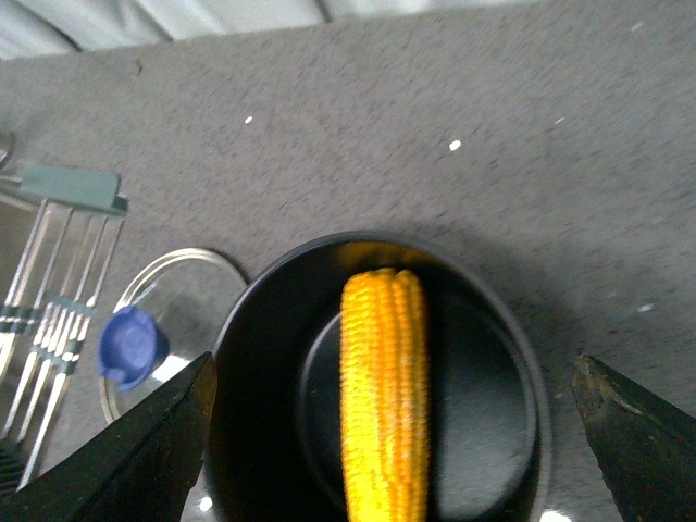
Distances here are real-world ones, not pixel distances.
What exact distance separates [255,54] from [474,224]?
0.268m

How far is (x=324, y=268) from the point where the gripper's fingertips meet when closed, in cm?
15.0

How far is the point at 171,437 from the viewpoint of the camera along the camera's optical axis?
0.079 metres

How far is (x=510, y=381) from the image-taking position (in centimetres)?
24.1

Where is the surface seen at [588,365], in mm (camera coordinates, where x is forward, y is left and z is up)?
(94, -53, -22)

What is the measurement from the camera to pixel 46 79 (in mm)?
575

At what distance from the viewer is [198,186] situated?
39.6 centimetres

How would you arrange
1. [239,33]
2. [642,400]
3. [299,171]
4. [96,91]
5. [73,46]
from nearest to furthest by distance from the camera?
1. [642,400]
2. [299,171]
3. [239,33]
4. [96,91]
5. [73,46]

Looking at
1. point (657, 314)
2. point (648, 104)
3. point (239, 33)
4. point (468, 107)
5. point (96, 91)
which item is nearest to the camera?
point (657, 314)

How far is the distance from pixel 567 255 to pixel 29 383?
1.757ft

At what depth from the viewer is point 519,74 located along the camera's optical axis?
282mm

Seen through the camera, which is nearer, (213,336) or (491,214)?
(491,214)

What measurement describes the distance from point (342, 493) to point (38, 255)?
1.484 feet

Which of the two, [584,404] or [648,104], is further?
[648,104]

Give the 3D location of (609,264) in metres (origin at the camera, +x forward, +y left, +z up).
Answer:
(0.236, -0.143, 0.001)

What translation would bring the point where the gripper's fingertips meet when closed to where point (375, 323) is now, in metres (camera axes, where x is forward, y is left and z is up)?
(0.138, -0.007, -0.009)

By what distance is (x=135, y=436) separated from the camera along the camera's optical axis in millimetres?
71

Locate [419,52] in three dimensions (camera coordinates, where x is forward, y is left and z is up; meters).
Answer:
(0.320, -0.052, 0.159)

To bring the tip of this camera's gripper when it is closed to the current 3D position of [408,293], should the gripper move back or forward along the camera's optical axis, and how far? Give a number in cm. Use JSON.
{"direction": "forward", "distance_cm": 14.5}

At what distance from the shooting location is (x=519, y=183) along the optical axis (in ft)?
0.877

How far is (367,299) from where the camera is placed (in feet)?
0.799

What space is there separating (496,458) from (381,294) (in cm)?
10.9

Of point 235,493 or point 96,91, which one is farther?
point 96,91

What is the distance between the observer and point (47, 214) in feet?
1.660

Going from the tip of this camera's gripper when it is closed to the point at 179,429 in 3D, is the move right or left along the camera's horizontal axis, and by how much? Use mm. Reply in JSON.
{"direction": "left", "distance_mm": 40}

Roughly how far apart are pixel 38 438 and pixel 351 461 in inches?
14.83

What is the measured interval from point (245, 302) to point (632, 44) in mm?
271
